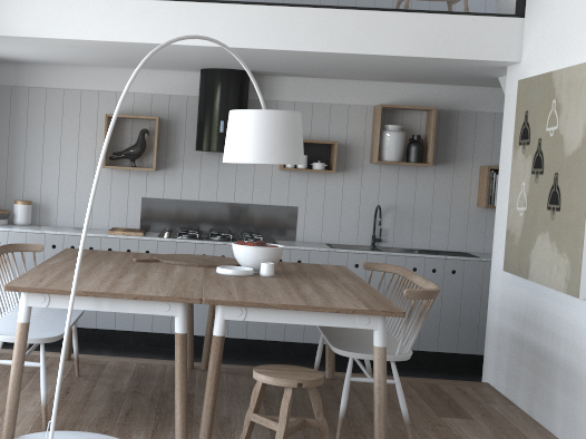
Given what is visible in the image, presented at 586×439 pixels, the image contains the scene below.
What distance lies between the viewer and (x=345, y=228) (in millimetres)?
8582

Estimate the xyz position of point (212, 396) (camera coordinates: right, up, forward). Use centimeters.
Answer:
(-38, -83, 463)

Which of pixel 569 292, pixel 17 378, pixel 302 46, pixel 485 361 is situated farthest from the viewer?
pixel 485 361

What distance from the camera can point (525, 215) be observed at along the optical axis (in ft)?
20.4

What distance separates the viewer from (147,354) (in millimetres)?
7591

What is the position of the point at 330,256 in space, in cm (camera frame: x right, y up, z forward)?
(29, -30, 801)

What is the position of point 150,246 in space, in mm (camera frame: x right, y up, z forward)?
(-1143, -221, 7884)

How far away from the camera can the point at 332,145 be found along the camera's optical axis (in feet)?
27.7

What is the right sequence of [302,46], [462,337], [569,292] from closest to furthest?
[569,292]
[302,46]
[462,337]

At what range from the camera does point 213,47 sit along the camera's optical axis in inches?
259

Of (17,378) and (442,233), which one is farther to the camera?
(442,233)

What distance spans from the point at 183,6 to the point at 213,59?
35.6 inches

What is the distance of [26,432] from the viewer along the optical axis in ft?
15.5

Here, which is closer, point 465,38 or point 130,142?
point 465,38

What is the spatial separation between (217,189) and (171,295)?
3948 mm

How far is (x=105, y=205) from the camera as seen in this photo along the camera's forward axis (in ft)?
27.5

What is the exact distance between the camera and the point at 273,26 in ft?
21.5

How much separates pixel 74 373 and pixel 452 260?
11.0ft

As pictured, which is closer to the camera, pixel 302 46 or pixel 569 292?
pixel 569 292

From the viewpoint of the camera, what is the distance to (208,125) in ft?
26.4

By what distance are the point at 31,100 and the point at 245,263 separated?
3447 mm

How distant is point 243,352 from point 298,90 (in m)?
2.27

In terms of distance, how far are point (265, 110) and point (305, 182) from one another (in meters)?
3.27
